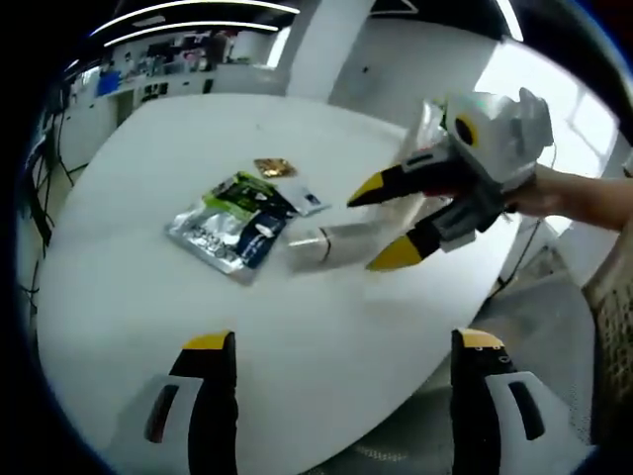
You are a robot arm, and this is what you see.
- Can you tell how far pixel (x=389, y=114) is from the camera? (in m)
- 2.390 m.
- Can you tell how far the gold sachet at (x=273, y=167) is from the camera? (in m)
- 0.319 m.
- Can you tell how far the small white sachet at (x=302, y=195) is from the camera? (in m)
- 0.286 m.
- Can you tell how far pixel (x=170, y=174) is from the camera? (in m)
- 0.226 m.
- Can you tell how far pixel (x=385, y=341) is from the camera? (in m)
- 0.178 m.
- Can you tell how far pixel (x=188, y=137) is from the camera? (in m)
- 0.314 m.
